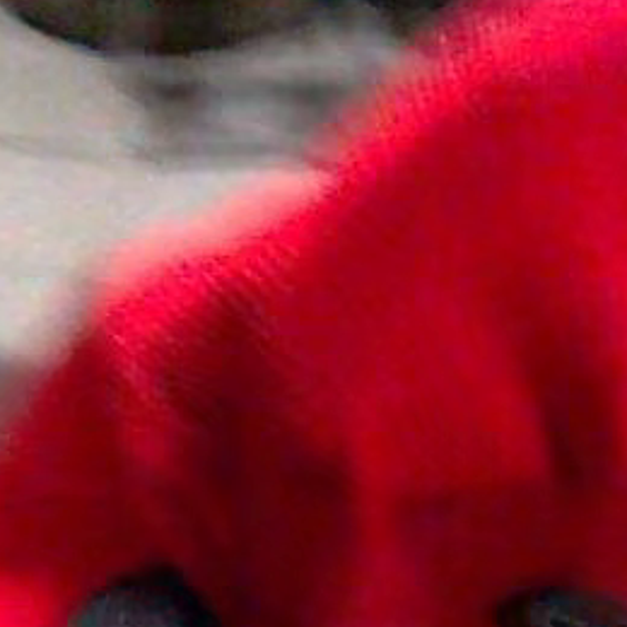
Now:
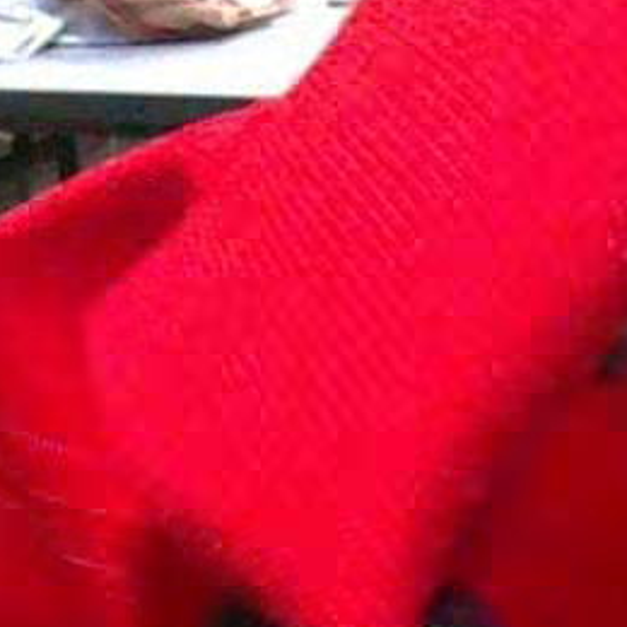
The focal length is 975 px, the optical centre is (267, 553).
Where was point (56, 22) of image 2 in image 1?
out of view
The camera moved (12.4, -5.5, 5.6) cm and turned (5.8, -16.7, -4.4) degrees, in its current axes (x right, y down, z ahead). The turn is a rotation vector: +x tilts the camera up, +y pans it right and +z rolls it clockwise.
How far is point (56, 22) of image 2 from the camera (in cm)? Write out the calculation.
Match in image 1: out of view, so can't triangulate
Estimated depth ≈ 59.8 cm
